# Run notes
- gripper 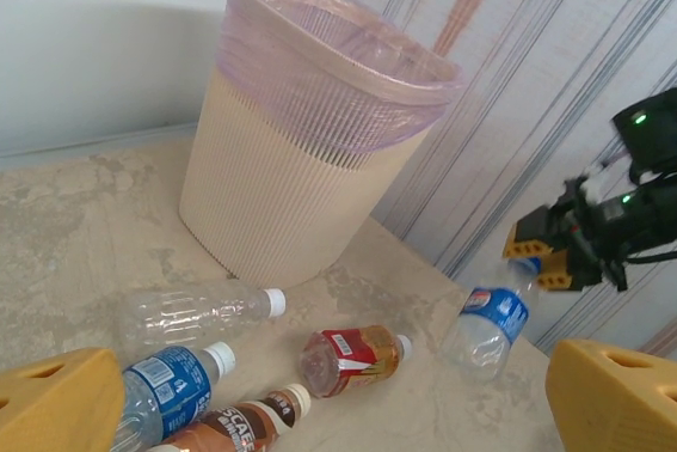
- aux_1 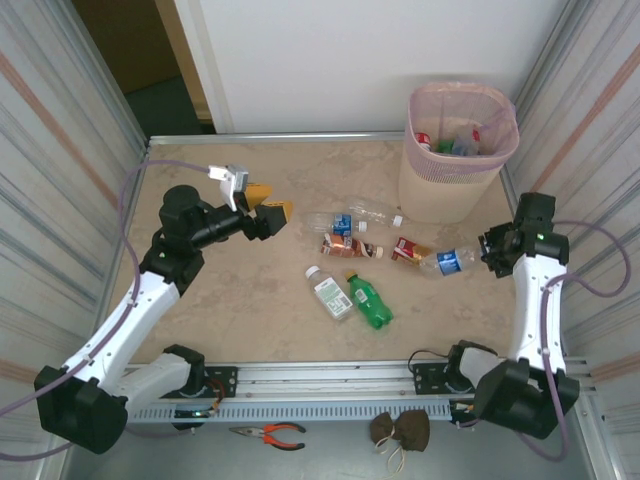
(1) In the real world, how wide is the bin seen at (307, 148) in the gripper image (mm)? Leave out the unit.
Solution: 237
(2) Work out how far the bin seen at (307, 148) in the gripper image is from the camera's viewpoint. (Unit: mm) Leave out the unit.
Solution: 458
